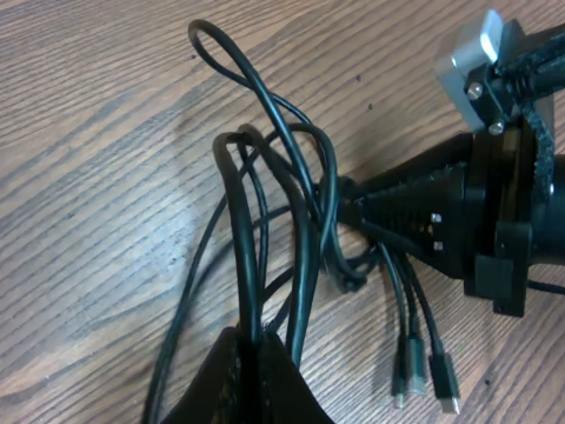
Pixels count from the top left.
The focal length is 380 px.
What's the camera depth reading for point (390, 187), in centimetres?
Answer:
roughly 23.5 cm
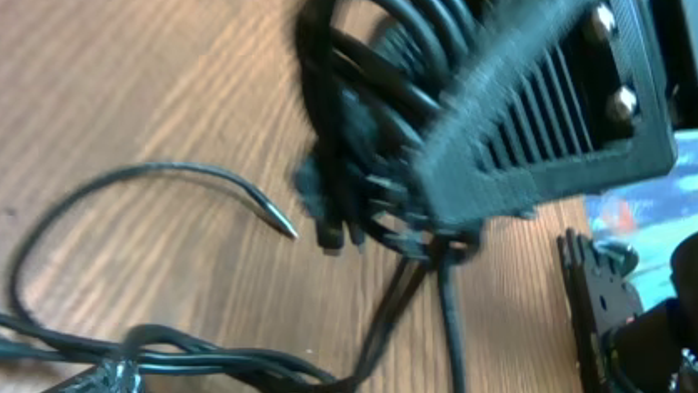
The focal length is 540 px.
What's the camera depth reading for the small plug at (281, 218), in centimetres?
Answer:
roughly 37.4 cm
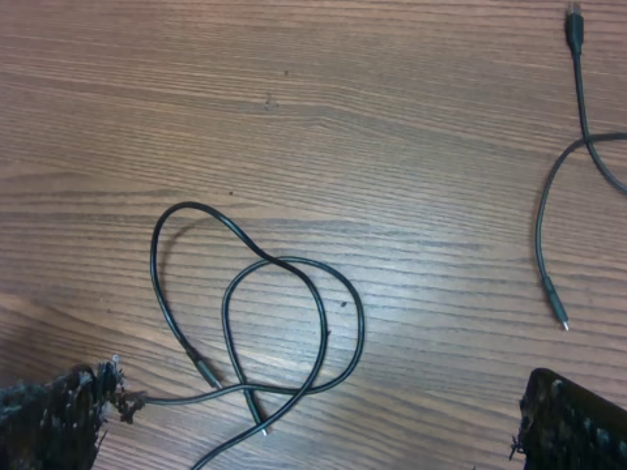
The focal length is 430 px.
What's the camera depth reading for point (175, 430), in centimetres?
Answer:
roughly 33.0 cm
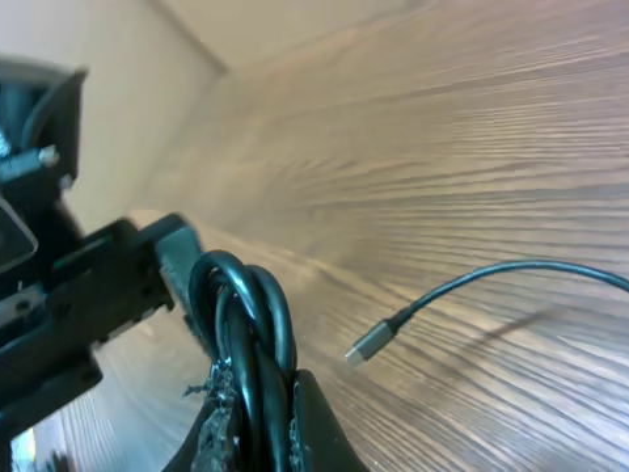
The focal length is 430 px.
What's the camera depth reading for point (624, 293), in centimetres?
Answer:
roughly 24.3 cm
